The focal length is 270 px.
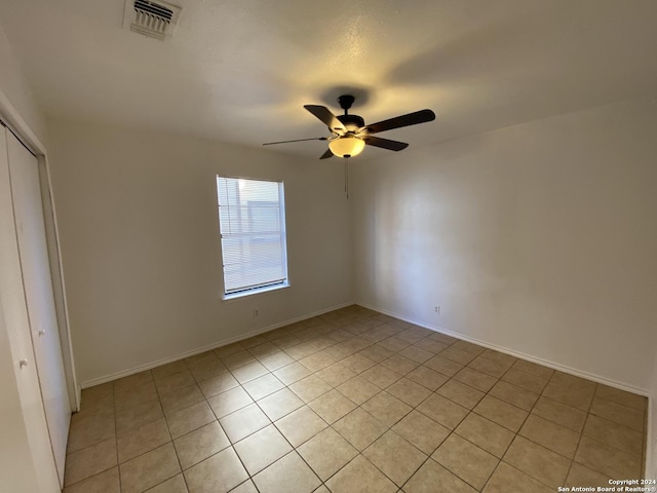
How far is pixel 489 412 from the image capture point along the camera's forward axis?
2.16 meters

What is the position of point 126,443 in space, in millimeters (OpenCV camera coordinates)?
(-1458, 1421, 1923)

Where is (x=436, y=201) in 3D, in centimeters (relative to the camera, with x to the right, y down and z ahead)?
(142, -59, 350)

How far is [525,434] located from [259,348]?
265 cm

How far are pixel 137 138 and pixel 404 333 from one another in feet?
12.7

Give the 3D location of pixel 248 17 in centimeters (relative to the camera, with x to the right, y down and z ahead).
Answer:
(-37, -108, 125)

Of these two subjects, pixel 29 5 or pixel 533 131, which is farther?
pixel 533 131

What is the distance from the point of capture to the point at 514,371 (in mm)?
2707

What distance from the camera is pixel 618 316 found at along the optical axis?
2365 millimetres

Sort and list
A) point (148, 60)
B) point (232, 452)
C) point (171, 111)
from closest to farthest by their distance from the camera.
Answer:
point (148, 60), point (232, 452), point (171, 111)

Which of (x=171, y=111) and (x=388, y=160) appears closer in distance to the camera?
(x=171, y=111)

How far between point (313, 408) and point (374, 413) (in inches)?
19.8

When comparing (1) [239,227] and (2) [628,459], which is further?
(1) [239,227]

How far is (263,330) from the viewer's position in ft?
12.2

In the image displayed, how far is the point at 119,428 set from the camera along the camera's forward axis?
205cm

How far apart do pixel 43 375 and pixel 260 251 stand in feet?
7.77

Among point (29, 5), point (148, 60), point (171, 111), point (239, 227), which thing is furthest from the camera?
point (239, 227)

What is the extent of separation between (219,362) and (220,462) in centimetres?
135

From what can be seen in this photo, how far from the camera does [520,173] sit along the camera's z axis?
2783 millimetres

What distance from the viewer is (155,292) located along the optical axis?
2.87m

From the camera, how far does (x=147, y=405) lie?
2.32m

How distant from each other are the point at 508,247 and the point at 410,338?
160cm

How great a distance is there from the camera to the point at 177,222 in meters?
2.95
